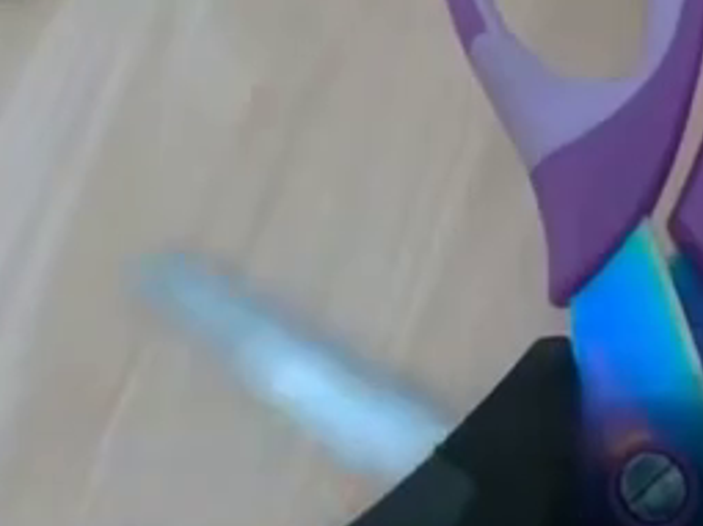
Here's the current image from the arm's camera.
Question: What distance is the purple-handled scissors seen at x=698, y=28 from the camera at?
a: 102 millimeters
b: 201 millimeters
c: 396 millimeters
d: 778 millimeters
Answer: a

Question: How far apart, point to point, are the purple-handled scissors seen at x=698, y=28 and the surface at x=690, y=439?
a: 29 millimeters
b: 51 millimeters
Answer: b

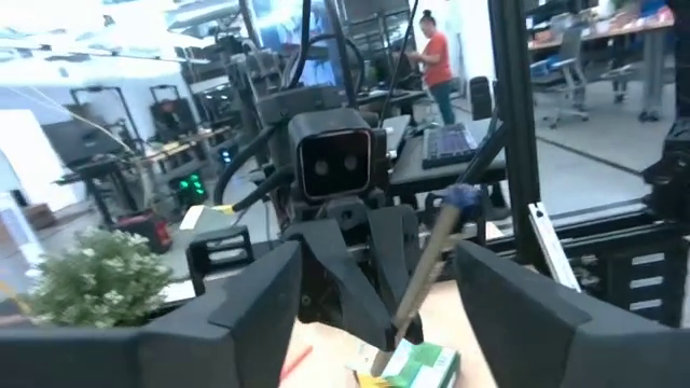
Question: What distance is the surface at x=617, y=80 from the camera at?
a: 2336 millimeters
b: 4599 millimeters
Answer: b

Question: How far apart, point to point, are the surface at x=18, y=129 and the surface at x=660, y=23?
a: 7069 millimeters
b: 1269 millimeters
c: 2249 millimeters
d: 3988 millimeters
Answer: a

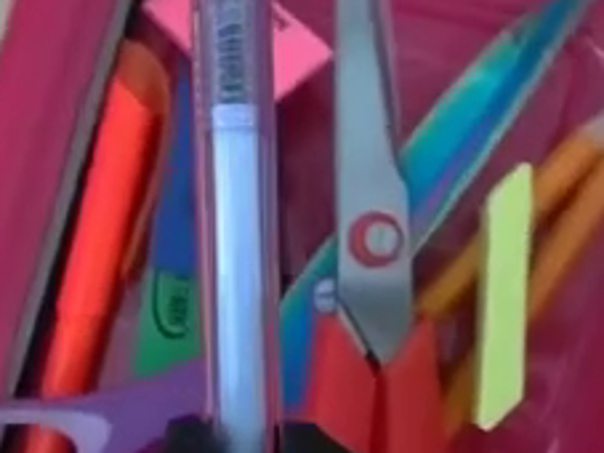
Question: What distance is the surface at x=525, y=227 from the camera at?
a: 368 millimeters
b: 168 millimeters
c: 805 millimeters
Answer: b

Question: How far apart, point to point, are the surface at x=514, y=225 and the surface at x=525, y=227? (Unit: millimeters)
Answer: 2 millimeters

